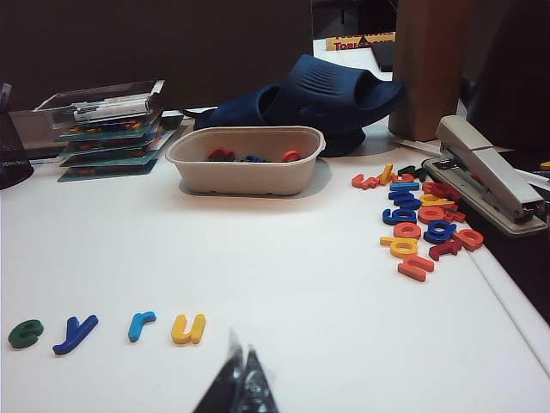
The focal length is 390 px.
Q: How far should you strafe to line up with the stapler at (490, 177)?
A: right 20.2 centimeters
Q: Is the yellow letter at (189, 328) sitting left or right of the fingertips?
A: left
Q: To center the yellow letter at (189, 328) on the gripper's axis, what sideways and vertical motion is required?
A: left 6.3 centimeters, down 15.4 centimeters
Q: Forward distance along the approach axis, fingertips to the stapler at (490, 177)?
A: 27.3 centimeters
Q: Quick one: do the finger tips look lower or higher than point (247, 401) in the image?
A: higher
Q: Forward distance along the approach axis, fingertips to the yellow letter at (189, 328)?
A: 14.2 centimeters
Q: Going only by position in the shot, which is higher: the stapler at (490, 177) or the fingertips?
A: the stapler at (490, 177)
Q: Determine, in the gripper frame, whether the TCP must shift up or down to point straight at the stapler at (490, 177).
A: down
